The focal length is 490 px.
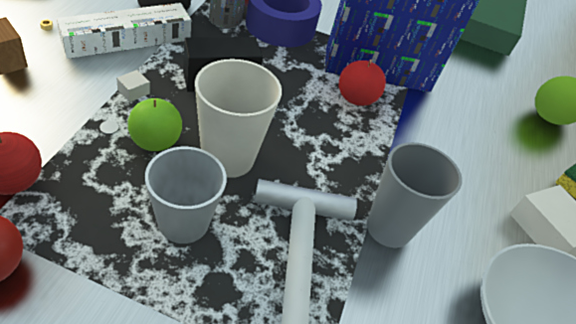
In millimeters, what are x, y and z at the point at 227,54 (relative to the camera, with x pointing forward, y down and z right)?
(633, -140, -79)

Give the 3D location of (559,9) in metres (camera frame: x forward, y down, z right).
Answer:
(1.022, -0.300, 0.531)

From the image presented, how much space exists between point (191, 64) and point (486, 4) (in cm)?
56.2

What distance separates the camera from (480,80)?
803 mm

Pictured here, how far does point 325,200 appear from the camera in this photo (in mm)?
542

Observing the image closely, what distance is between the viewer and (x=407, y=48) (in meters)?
0.70

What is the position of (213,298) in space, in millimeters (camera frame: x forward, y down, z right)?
(466, 131, -71)

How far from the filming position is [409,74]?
734 millimetres

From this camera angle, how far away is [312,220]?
1.722 feet

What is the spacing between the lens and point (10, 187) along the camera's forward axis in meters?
0.47

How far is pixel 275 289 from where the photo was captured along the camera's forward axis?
1.593ft

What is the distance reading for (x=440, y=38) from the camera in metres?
0.69

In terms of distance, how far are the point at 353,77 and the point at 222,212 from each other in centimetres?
26.4

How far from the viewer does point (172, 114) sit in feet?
1.80

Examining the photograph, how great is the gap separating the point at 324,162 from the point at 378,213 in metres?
0.12
